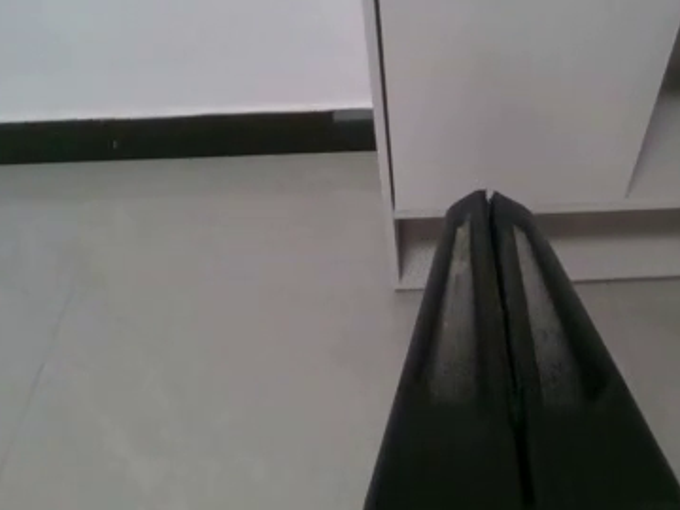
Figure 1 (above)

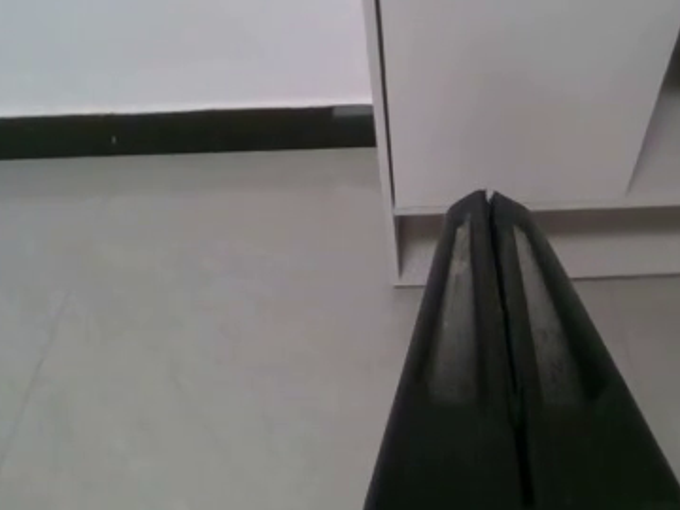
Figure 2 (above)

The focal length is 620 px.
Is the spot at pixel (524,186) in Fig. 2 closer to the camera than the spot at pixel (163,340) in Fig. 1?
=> Yes.
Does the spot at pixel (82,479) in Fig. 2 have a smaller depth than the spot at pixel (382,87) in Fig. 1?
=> No.
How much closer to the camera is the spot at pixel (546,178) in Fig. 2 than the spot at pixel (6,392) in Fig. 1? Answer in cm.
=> 13.8
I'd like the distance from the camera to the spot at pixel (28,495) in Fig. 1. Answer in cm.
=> 62.0
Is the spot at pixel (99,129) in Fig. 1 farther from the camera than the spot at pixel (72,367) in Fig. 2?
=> Yes.
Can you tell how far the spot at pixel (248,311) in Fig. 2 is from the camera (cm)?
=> 70.7
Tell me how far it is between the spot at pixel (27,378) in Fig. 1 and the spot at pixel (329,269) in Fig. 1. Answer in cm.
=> 33.2
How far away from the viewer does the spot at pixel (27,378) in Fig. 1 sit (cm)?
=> 69.8
